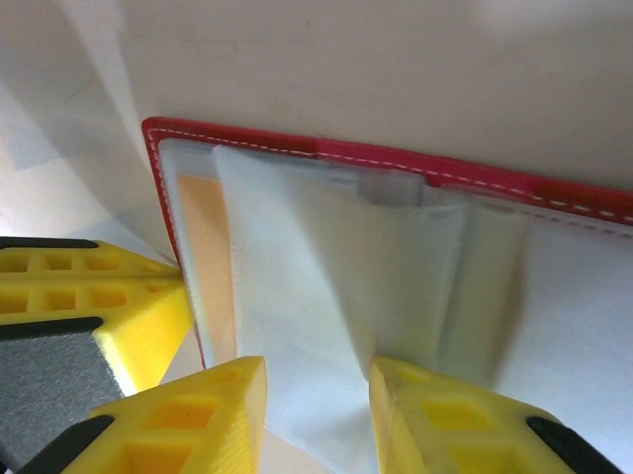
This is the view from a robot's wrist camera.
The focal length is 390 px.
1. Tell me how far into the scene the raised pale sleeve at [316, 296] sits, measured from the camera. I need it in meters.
0.097
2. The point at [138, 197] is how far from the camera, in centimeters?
14.0
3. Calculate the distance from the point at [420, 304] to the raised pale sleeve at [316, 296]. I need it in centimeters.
2.7
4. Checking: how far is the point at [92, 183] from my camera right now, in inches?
6.2
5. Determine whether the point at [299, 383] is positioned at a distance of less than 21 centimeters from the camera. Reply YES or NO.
YES.
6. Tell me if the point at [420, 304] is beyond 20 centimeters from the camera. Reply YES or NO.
NO.
